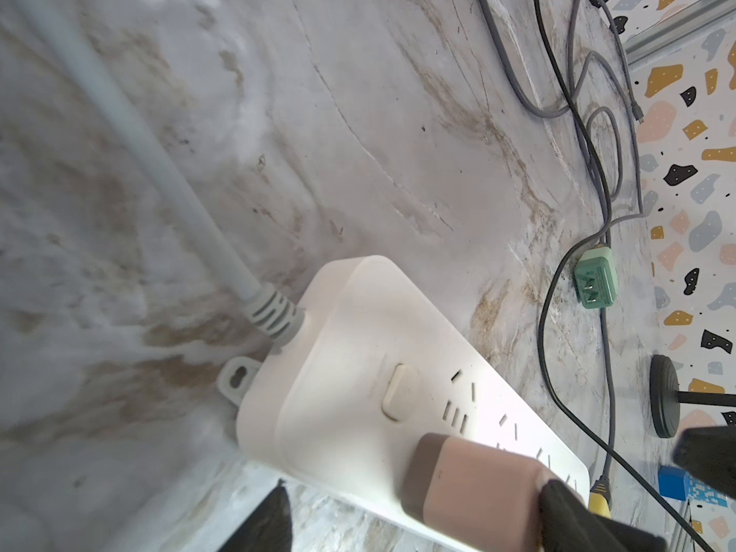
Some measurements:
How much distance separates the camera from pixel x=593, y=544? Roughly is fine. About 60 mm.
What depth would a depth sensor at the camera report for pixel x=349, y=167? Roughly is fine. It's 159 mm away.
Give the depth of pixel x=73, y=87 relative to the camera. Roughly is fine. Approximately 108 mm.
Tell me if pixel x=65, y=333 is nearer to the camera than 75 mm. No
Depth ordering question: pixel x=481, y=138 in front of pixel x=225, y=328 relative to the camera? No
In this image, is pixel x=229, y=421 over 220 mm away from the camera? No
How long would a straight line from pixel x=229, y=421 to pixel x=349, y=167 be? Roughly is fine. Best guess: 104 mm.
